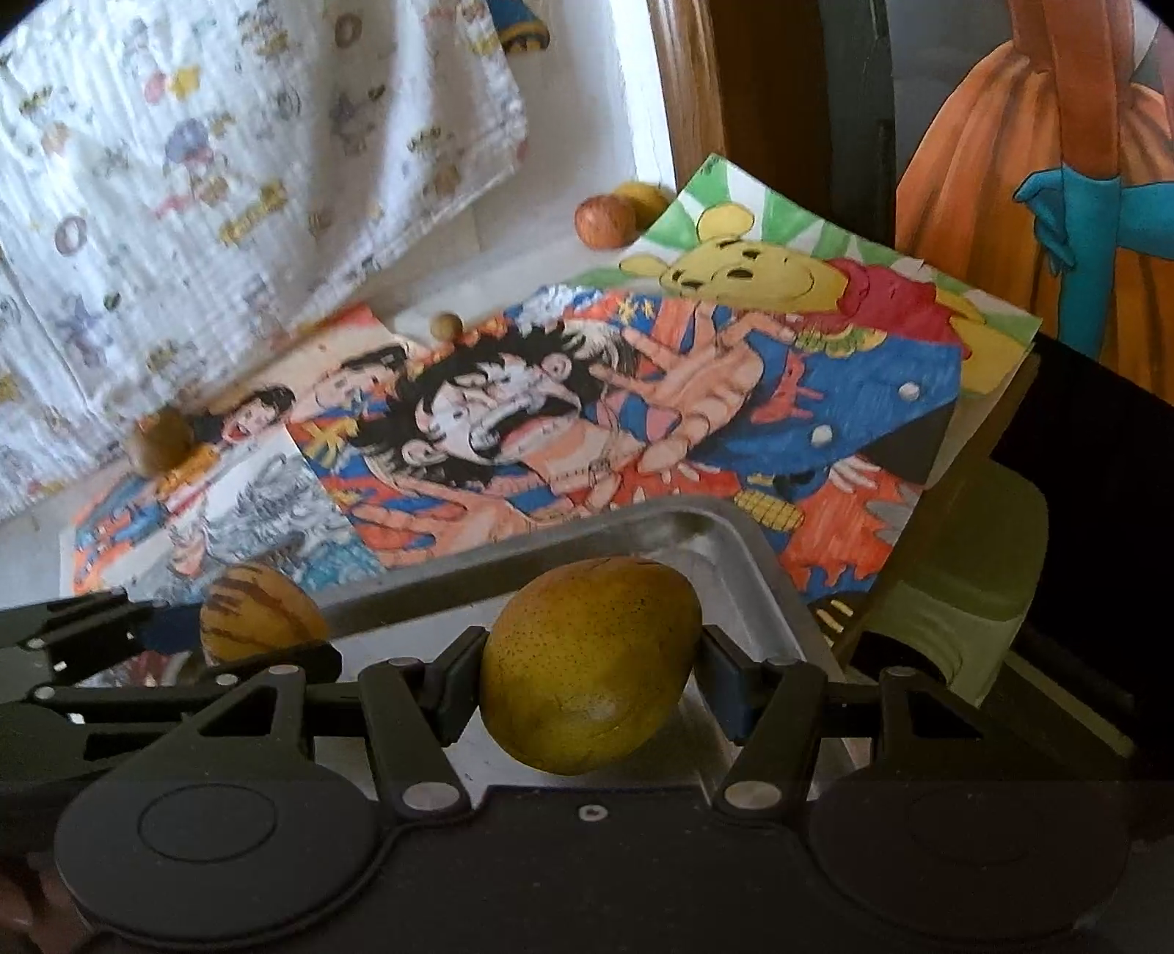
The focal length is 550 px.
Scanning the image right to left, which of the yellow fruit at (x=588, y=657) or the orange dress at (x=955, y=200) would the arm reach last? The yellow fruit
Sweeping your gaze from the left side of the picture, which of the orange dress at (x=955, y=200) or the yellow fruit at (x=588, y=657) would you notice later? The orange dress
With columns numbered from the right edge, is the column shift that would bring the white printed cloth at (x=210, y=170) to the centre positive or negative? Negative
